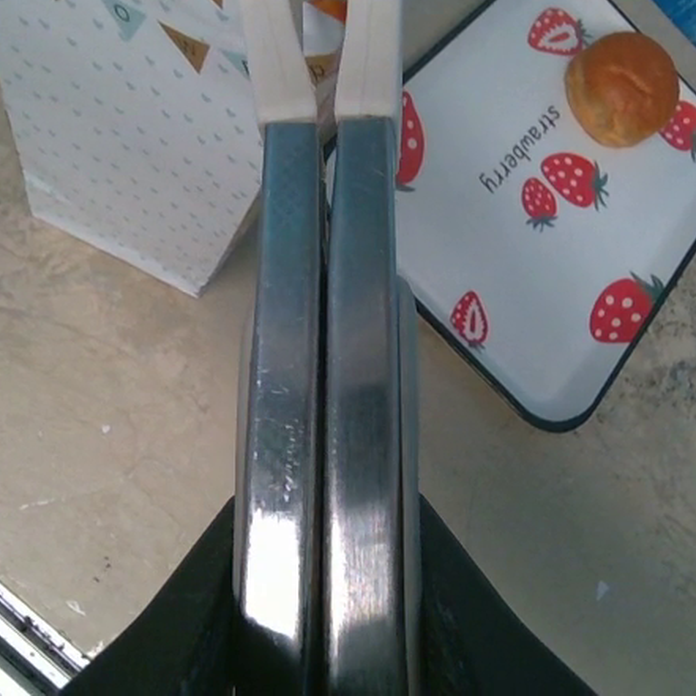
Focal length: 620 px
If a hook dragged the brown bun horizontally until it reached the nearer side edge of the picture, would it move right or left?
right
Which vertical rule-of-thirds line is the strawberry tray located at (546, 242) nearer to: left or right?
right
